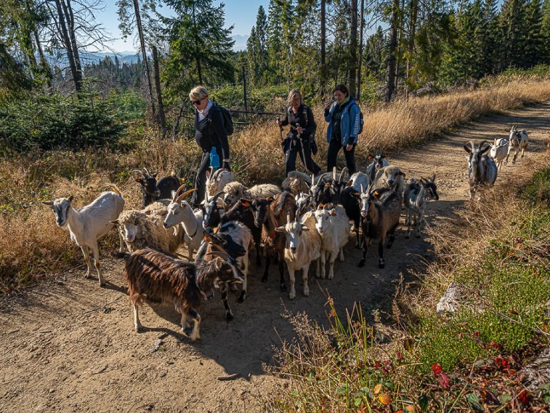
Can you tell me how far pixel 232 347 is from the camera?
13.6 feet

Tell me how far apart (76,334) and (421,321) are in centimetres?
432

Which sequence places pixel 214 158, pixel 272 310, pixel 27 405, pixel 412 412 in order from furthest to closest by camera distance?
pixel 214 158 > pixel 272 310 > pixel 27 405 > pixel 412 412

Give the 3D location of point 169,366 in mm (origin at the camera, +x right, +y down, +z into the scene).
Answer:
(-1218, 1842, 3865)

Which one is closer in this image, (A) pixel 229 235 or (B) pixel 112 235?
(A) pixel 229 235

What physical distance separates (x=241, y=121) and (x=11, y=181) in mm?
8201

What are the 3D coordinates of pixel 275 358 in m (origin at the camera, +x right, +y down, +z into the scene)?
(0.00, 1.78, 3.91)

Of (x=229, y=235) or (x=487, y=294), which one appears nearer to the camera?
(x=487, y=294)

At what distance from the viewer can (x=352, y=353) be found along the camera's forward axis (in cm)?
319

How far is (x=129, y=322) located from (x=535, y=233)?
552cm

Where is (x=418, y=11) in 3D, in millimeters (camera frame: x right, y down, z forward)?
(5769, -7832, 13396)

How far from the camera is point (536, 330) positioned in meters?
2.61

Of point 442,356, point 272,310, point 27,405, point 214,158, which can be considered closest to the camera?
point 442,356

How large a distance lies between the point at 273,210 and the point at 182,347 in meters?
2.74

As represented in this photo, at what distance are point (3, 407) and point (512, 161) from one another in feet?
43.8

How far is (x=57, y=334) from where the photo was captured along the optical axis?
172 inches

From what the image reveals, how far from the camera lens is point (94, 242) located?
17.6 ft

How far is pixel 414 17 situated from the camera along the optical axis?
44.3 ft

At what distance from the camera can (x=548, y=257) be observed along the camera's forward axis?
3809mm

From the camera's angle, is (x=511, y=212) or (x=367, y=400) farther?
(x=511, y=212)

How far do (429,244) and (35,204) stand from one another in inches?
307

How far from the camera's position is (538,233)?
14.2ft

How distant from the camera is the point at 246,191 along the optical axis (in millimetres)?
6642
